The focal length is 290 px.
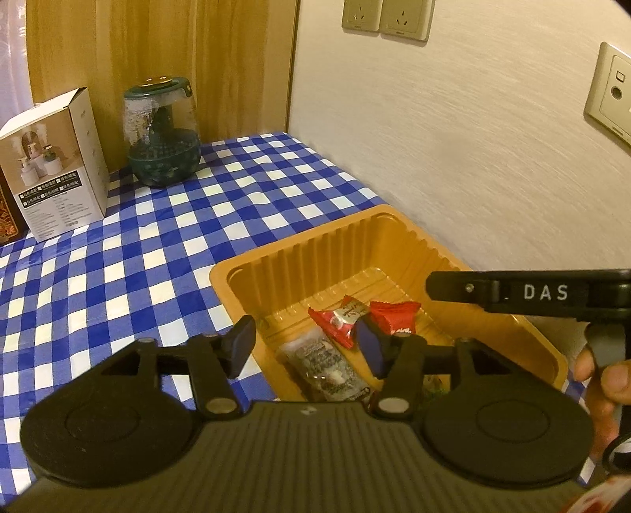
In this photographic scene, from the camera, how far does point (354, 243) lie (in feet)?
1.01

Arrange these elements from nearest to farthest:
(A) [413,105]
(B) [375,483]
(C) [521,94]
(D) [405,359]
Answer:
1. (B) [375,483]
2. (D) [405,359]
3. (C) [521,94]
4. (A) [413,105]

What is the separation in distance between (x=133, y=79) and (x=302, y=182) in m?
0.35

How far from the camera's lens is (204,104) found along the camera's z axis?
49.1 cm

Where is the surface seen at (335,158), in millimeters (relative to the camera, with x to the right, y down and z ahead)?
(55, -169, 532)

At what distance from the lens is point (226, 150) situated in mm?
533

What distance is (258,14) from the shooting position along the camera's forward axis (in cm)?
41.9

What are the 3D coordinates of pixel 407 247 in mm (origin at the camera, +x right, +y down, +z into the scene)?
(109, -1, 307)

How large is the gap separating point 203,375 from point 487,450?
7.2 centimetres

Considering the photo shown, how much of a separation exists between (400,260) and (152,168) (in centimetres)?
37.6

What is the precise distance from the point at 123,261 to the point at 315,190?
300mm

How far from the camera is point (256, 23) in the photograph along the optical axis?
43.0 centimetres

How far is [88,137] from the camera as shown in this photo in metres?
0.33

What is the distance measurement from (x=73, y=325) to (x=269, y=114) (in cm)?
53.6

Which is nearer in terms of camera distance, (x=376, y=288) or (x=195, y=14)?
(x=376, y=288)

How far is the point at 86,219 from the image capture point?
348 millimetres

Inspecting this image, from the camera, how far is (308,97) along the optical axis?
538 millimetres

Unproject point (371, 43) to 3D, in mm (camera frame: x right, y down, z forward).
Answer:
(99, -311, 362)

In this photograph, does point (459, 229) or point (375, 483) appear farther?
point (459, 229)

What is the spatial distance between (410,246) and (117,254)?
13.85 inches

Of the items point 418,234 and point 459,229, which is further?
point 459,229

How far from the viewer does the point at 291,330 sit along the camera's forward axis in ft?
0.89

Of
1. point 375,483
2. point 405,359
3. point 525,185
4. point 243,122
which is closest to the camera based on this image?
point 375,483
